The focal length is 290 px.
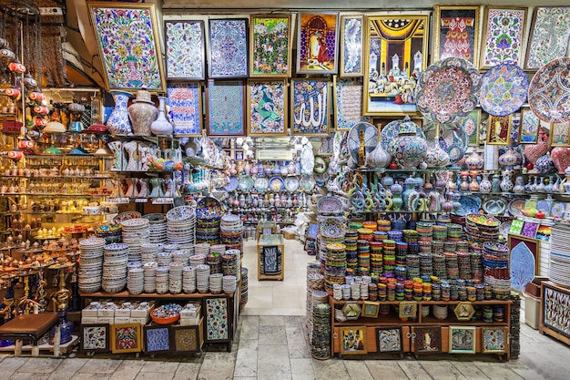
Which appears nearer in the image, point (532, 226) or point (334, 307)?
point (334, 307)

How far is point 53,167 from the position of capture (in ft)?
16.0

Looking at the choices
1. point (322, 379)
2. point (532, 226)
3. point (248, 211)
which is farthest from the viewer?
point (248, 211)

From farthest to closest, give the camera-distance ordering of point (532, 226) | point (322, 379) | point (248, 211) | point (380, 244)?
point (248, 211) → point (532, 226) → point (380, 244) → point (322, 379)

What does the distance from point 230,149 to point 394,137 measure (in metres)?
5.75

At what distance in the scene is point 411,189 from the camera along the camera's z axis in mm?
3078

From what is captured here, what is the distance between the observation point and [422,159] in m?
2.99

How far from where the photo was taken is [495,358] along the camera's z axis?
265cm

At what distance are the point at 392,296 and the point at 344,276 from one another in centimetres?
46

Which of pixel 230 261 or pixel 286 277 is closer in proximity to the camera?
pixel 230 261

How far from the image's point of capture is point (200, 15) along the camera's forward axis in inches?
126

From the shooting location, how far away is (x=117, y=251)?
271cm

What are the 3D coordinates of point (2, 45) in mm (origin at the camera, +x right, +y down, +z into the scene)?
(-2600, -1332, 2701)

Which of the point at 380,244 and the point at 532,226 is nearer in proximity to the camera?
the point at 380,244

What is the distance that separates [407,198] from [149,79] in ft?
9.78

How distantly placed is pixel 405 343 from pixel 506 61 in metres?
2.97

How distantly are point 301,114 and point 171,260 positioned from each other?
2021 mm

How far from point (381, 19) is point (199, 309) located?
11.0ft

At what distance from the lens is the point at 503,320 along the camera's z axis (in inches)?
106

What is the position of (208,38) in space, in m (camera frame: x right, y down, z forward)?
(-0.80, -1.57, 3.05)

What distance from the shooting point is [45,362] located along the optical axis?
253cm

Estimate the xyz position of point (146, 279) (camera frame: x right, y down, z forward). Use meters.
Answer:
(-1.30, 0.84, 2.75)

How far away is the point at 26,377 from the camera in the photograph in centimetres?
233
